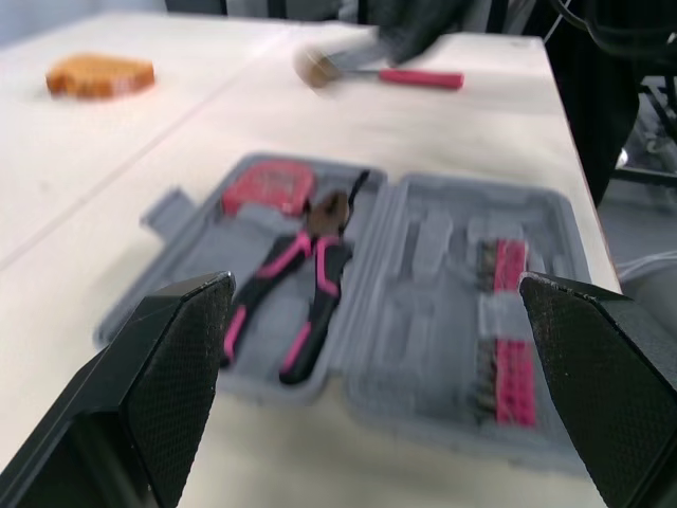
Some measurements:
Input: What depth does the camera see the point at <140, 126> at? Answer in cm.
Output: About 43.3 cm.
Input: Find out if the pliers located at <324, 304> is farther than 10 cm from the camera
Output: Yes
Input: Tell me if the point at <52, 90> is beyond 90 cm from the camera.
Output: No
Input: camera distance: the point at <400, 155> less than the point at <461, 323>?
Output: No
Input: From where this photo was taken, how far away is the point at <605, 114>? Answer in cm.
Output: It's about 85.3 cm away.
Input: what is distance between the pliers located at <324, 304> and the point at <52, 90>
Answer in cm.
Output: About 45.3 cm, straight-line.
